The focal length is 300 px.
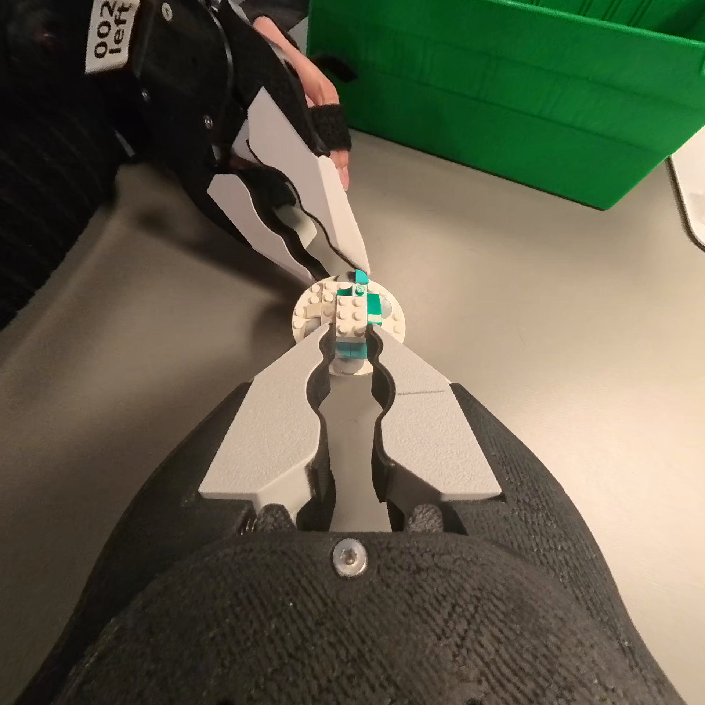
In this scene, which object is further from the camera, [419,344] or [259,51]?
[419,344]

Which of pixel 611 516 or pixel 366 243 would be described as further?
pixel 366 243

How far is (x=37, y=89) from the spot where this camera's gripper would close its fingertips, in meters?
0.212

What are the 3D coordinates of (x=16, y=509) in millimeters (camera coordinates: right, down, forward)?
(-166, 78, 146)

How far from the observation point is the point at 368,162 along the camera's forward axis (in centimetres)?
26.9

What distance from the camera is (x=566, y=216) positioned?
0.247m

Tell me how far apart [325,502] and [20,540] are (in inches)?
5.71

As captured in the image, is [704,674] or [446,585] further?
[704,674]

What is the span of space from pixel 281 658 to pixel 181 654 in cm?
1.4

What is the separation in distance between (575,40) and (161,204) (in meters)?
0.301

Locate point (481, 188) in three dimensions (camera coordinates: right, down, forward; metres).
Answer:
(0.113, -0.144, 0.259)

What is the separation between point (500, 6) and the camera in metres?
0.177

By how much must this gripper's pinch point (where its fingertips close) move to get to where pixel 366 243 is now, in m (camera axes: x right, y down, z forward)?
(0.011, -0.071, 0.075)

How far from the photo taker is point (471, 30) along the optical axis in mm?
191

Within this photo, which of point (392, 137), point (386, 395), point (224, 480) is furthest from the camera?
point (392, 137)

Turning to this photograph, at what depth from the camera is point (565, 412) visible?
176 mm

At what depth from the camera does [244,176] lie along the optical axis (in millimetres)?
168

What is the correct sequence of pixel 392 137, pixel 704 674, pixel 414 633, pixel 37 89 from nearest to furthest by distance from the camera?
pixel 414 633, pixel 704 674, pixel 37 89, pixel 392 137

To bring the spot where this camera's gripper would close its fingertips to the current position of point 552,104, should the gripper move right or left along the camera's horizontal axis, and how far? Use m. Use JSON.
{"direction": "right", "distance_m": 0.139}

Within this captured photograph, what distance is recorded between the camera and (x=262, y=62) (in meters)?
0.136

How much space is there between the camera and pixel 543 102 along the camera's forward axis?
0.676 feet

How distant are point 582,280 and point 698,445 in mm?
121

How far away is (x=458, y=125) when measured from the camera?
9.58 inches

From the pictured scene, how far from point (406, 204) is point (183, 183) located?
164 millimetres

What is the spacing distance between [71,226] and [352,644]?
0.282m

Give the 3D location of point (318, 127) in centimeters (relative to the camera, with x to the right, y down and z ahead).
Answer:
(-1.8, -12.0, 15.8)

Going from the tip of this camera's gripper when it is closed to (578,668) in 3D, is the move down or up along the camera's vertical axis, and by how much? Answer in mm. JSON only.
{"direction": "down", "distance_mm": 55}
